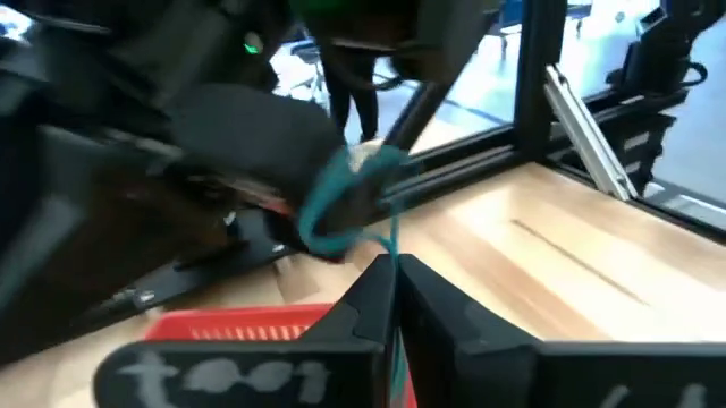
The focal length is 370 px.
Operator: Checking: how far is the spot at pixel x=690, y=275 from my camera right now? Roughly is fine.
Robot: 26 cm.
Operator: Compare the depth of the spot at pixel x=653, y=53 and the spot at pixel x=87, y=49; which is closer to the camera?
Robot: The spot at pixel x=87, y=49.
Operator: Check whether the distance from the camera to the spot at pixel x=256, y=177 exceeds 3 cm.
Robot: Yes.
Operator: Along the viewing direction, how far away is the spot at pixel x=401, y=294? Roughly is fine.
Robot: 9 cm.
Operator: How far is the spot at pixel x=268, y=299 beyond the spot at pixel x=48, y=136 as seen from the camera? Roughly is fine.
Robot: 19 cm.
